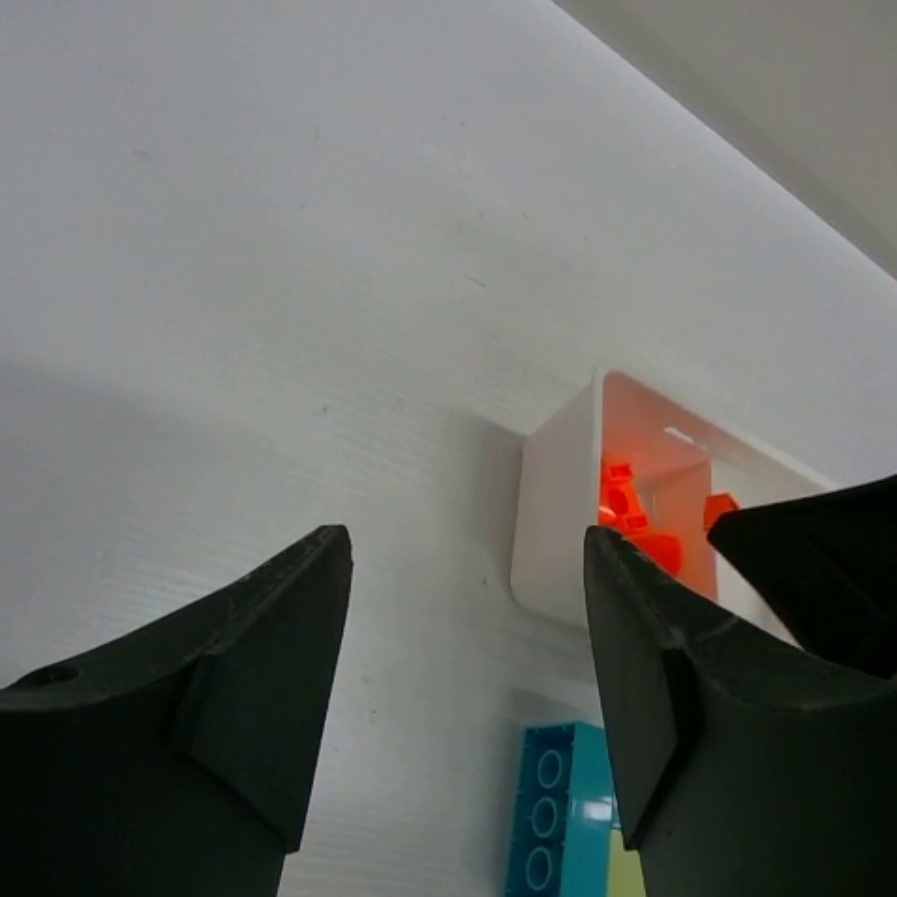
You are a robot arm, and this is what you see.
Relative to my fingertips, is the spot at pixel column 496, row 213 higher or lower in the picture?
higher
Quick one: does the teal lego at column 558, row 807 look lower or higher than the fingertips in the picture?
lower
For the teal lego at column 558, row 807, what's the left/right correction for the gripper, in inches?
1 right
